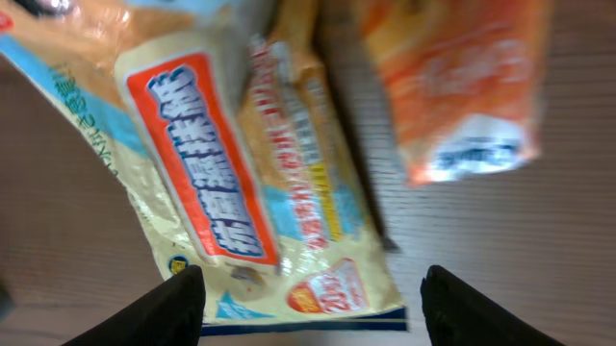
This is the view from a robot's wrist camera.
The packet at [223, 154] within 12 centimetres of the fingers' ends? yes
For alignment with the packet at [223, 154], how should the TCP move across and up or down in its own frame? left by 3.0 centimetres, up by 2.9 centimetres
